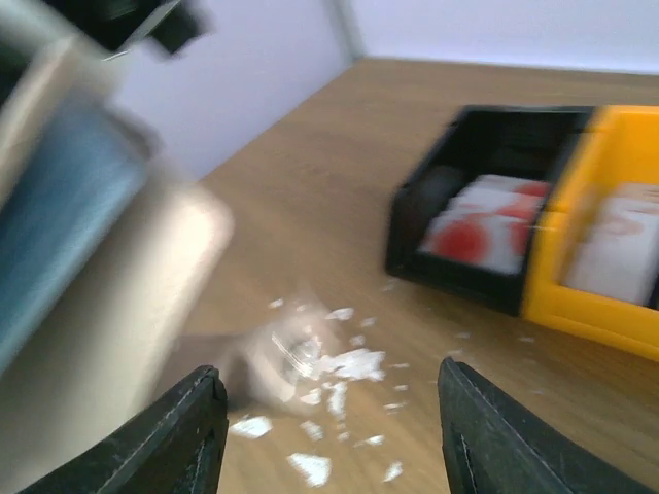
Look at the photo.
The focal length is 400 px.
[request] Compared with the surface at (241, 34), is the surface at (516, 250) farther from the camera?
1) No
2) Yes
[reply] 1
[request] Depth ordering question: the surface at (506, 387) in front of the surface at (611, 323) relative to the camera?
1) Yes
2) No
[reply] 2
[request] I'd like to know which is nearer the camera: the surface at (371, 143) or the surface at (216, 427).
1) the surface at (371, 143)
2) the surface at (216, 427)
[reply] 2
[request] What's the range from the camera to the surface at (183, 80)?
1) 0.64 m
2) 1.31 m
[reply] 1
